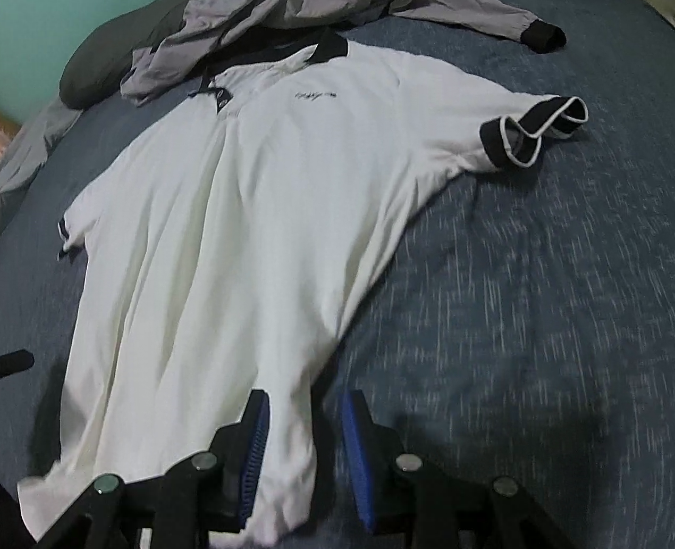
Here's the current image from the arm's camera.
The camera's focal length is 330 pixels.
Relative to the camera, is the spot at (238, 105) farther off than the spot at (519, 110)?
Yes
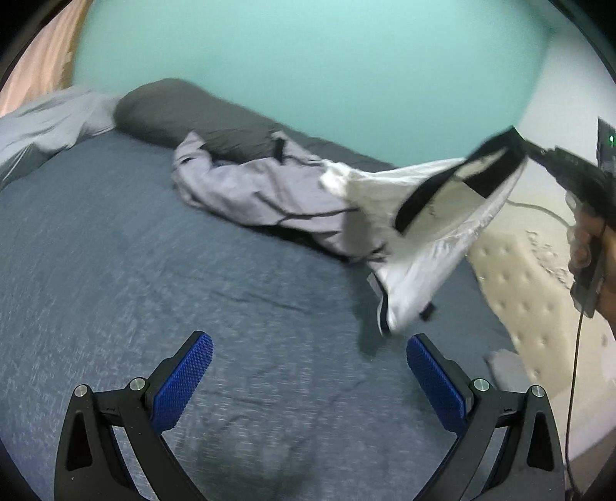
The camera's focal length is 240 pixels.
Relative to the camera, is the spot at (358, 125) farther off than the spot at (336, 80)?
Yes
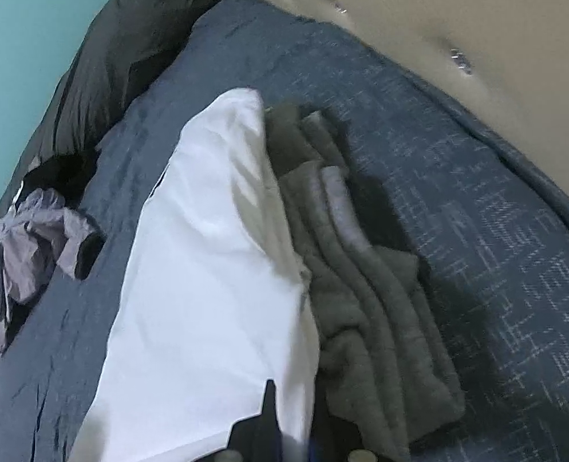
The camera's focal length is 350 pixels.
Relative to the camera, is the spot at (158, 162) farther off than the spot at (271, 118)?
Yes
